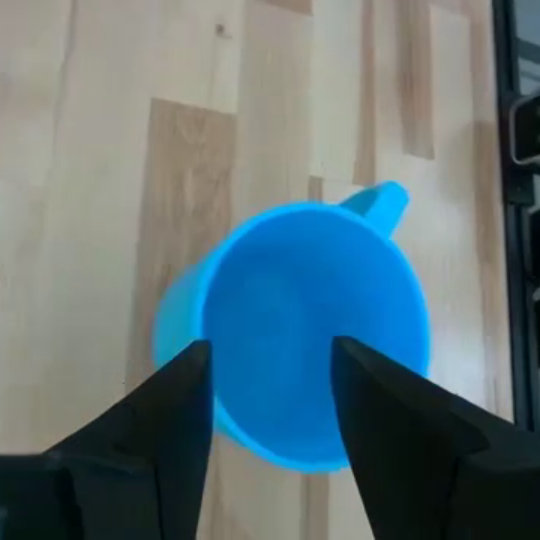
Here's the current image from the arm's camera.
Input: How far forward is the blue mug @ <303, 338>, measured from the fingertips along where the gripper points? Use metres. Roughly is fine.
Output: 0.09 metres.
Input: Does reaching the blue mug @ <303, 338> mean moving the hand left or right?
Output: Right.
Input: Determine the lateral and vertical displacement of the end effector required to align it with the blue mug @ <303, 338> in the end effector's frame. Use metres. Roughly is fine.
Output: 0.02 metres right / 0.04 metres down.
